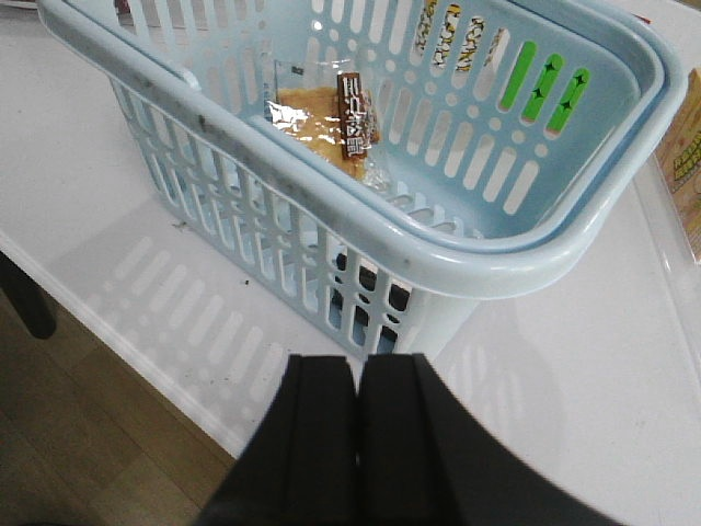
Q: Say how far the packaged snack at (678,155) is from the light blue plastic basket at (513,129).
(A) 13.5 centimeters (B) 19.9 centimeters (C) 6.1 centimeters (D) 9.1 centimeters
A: B
